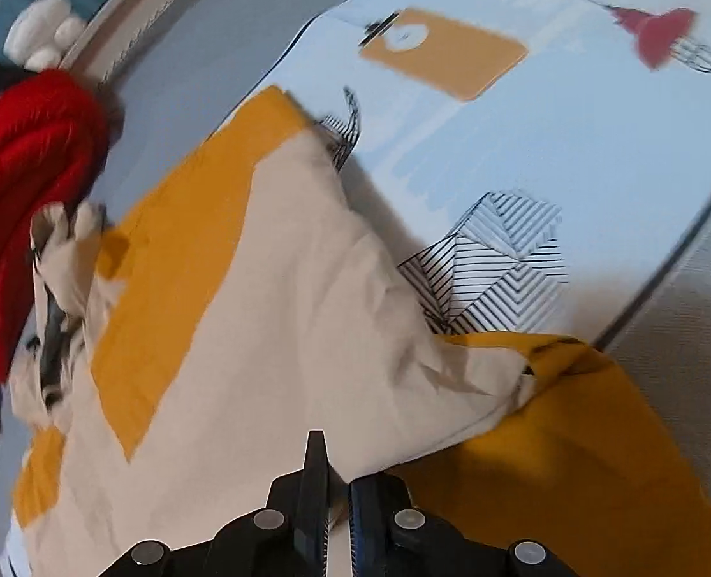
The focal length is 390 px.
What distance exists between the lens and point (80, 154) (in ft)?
1.51

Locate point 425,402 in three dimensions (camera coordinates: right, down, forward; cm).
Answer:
(2.0, 3.3, 11.0)

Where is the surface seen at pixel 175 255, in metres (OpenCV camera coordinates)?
(-0.118, -0.024, 0.241)

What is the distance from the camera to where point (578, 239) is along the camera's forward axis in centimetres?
14.2

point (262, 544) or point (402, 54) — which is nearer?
point (262, 544)

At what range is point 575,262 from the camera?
0.460 feet

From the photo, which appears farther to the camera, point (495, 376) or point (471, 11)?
point (471, 11)

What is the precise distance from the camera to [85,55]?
27.53 inches

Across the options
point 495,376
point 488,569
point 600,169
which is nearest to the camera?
point 488,569

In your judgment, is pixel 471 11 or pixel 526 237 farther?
pixel 471 11

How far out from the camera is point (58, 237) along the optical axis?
0.37 m

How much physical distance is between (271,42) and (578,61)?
0.28 meters

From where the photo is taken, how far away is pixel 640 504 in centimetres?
9.0

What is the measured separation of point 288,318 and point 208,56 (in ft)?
1.35

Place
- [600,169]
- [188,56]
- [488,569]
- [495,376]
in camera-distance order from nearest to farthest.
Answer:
[488,569] → [495,376] → [600,169] → [188,56]

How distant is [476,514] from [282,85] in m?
0.31

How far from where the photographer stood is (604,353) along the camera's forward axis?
0.408 feet

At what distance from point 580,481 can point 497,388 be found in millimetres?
45

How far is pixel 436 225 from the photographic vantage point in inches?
7.00

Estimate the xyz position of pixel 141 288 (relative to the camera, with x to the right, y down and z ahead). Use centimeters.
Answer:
(-15.0, -0.3, 25.1)

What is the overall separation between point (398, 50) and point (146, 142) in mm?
332

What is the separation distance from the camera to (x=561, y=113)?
0.16m

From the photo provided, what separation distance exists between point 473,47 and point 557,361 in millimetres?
191
